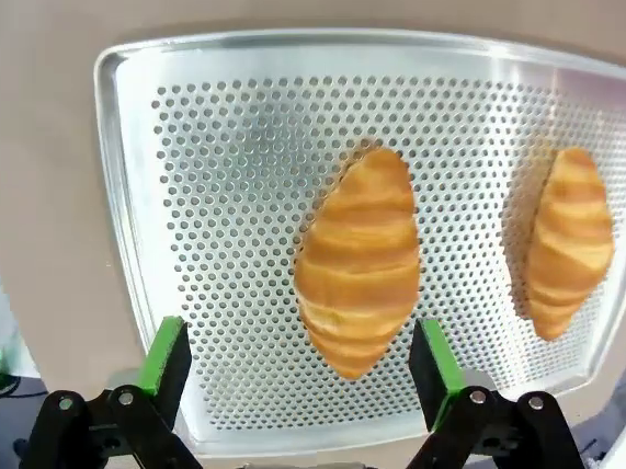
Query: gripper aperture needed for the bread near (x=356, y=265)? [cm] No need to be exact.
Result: 7cm
